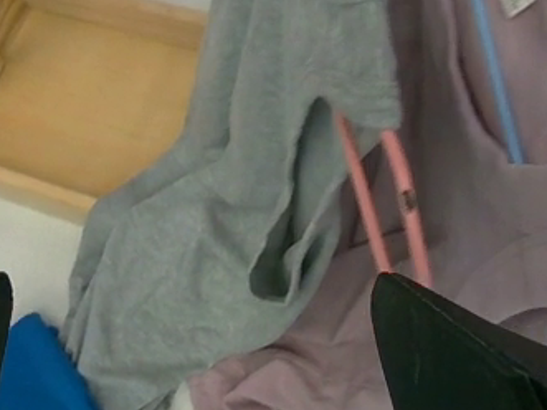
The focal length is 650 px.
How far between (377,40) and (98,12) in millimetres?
558

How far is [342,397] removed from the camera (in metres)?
0.500

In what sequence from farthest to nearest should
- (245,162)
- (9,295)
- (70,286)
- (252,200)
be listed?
1. (70,286)
2. (252,200)
3. (245,162)
4. (9,295)

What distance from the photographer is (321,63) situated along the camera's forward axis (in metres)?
0.237

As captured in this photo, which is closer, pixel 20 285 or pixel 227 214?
pixel 227 214

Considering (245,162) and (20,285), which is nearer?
(245,162)

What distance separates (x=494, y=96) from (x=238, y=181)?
0.256 metres

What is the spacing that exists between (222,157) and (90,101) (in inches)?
8.17

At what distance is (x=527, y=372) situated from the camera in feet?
0.297

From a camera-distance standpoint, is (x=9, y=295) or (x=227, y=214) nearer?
(x=9, y=295)

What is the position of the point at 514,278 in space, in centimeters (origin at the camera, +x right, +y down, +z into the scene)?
(8.5, 2.6, 24.1)

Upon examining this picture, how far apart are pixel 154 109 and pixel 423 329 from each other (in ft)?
1.868

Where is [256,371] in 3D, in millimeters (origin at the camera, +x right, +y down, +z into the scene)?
(-14, 135, 531)

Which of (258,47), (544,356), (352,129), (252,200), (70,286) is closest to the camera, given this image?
(544,356)

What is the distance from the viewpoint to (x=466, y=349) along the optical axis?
0.103 metres

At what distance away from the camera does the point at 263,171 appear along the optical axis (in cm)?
44.3

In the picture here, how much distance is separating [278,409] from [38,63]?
0.439 metres

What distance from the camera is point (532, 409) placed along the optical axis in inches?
3.32

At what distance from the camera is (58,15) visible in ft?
2.312

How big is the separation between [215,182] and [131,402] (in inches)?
7.63

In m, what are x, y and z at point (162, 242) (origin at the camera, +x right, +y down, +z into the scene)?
(-0.094, 0.031, 0.540)

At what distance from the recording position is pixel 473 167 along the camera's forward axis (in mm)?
262

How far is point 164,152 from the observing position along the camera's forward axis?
2.096 ft
